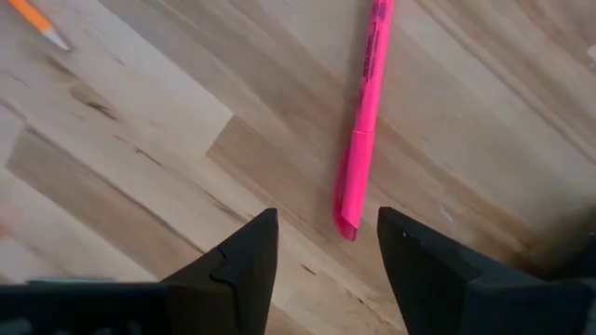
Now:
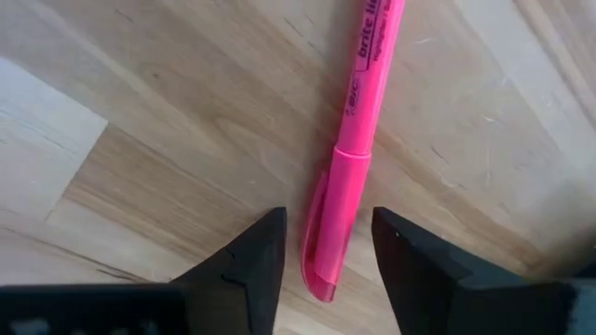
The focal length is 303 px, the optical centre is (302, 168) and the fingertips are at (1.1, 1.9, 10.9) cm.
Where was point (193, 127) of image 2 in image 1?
[275, 118]
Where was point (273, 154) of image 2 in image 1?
[317, 134]
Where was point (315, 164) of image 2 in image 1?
[342, 143]
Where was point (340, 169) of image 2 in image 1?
[355, 143]
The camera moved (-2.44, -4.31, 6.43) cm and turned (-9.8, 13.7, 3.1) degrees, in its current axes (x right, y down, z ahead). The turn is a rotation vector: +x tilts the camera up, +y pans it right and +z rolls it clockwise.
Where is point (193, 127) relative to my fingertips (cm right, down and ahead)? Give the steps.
Match in image 1: (275, 118)
Lens distortion: small
Corrected for the turn = (275, 118) rotated by (9.8, -13.7, -3.1) degrees = (191, 62)
Disparity in y = 62 − 127 = -65 px
Pixels from centre = 62 − 168 = -106 px
Depth = (focal length × move down − pixels from centre × move ahead) / disparity = (303 × (-4.31) − (-106) × 6.43) / (-65) = (-1305.93 − (-681.58)) / (-65) = -624.35 / (-65) = 9.6 cm
Right of the camera = (x − centre x) × depth / focal length = (193 − 302) × 9.6 / 303 = -3.5 cm
Down from the camera = (y − centre y) × depth / focal length = (127 − 168) × 9.6 / 303 = -1.3 cm
From the fingertips = (right, down, depth) − fingertips = (-3.5, -1.3, 9.6) − (1.1, 1.9, 10.9) = (-4.6, -3.2, -1.3) cm
Between the fingers? no
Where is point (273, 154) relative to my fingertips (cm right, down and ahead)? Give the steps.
Match in image 1: (317, 134)
Lens distortion: small
Corrected for the turn = (317, 134) rotated by (9.8, -13.7, -3.1) degrees = (239, 80)
Disparity in y = 80 − 154 = -74 px
Pixels from centre = 80 − 168 = -88 px
Depth = (focal length × move down − pixels from centre × move ahead) / disparity = (303 × (-4.31) − (-88) × 6.43) / (-74) = (-1305.93 − (-565.84)) / (-74) = -740.09 / (-74) = 10.0 cm
Right of the camera = (x − centre x) × depth / focal length = (273 − 302) × 10.0 / 303 = -1.0 cm
Down from the camera = (y − centre y) × depth / focal length = (154 − 168) × 10.0 / 303 = -0.5 cm
From the fingertips = (right, down, depth) − fingertips = (-1.0, -0.5, 10.0) − (1.1, 1.9, 10.9) = (-2.1, -2.4, -0.9) cm
Between the fingers? no
